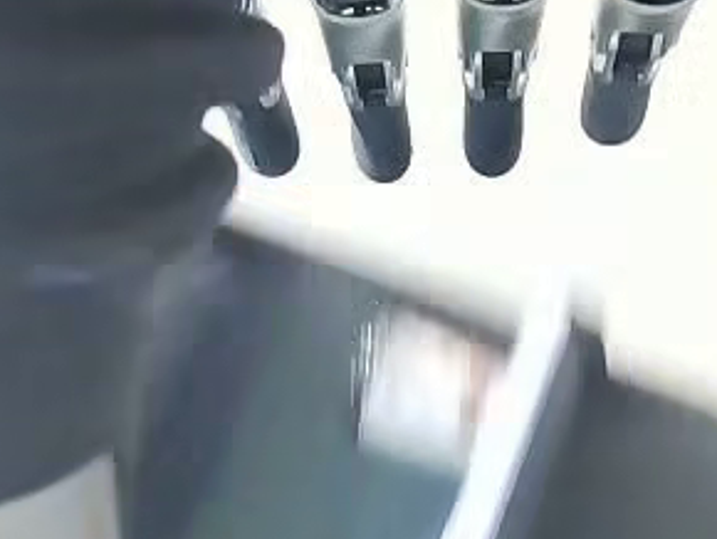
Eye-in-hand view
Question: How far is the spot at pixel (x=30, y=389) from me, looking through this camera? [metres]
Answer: 0.065 m

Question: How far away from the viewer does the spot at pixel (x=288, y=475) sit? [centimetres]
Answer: 71.7 cm

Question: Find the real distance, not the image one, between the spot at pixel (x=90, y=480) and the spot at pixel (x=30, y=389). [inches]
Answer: 0.5 in

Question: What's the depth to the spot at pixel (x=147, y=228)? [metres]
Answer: 0.066 m

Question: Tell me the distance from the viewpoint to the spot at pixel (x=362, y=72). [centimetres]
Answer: 14.5 cm

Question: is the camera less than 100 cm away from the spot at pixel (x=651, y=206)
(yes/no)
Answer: yes

